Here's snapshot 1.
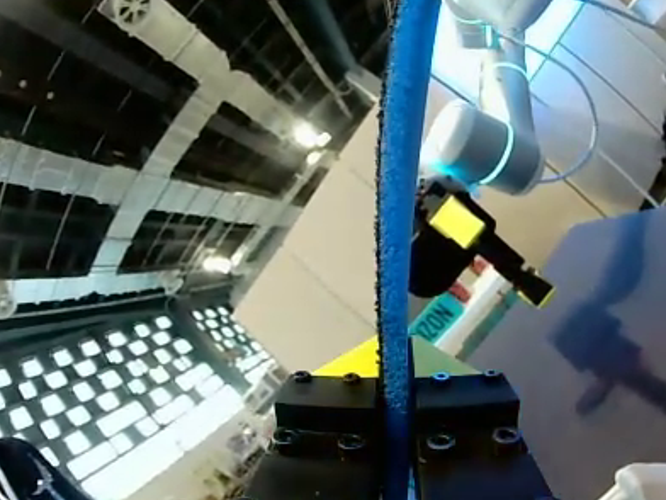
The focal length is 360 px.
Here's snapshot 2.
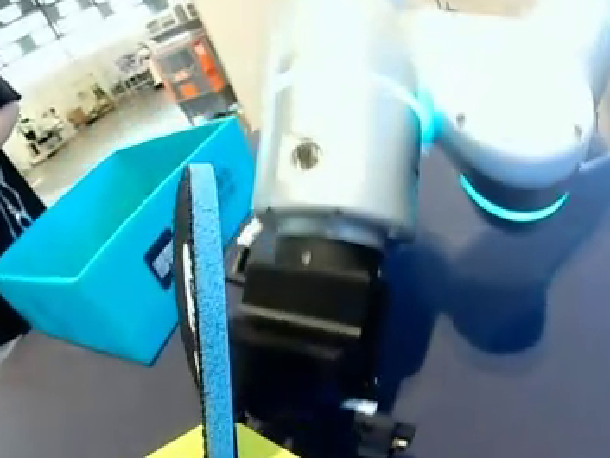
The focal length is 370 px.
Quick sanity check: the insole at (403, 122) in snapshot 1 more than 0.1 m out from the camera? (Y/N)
N
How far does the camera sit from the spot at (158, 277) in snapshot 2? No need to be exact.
about 0.4 m
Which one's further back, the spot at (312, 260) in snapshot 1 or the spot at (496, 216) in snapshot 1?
the spot at (312, 260) in snapshot 1
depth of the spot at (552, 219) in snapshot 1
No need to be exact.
about 1.9 m
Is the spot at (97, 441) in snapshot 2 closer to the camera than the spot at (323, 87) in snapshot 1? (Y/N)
Y
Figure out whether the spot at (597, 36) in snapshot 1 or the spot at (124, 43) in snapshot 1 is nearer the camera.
the spot at (597, 36) in snapshot 1
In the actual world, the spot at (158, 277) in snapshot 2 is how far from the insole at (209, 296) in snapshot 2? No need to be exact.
about 0.3 m
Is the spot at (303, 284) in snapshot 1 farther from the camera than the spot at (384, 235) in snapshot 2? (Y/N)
Y
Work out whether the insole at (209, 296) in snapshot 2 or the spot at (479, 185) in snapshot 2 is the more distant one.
the spot at (479, 185) in snapshot 2
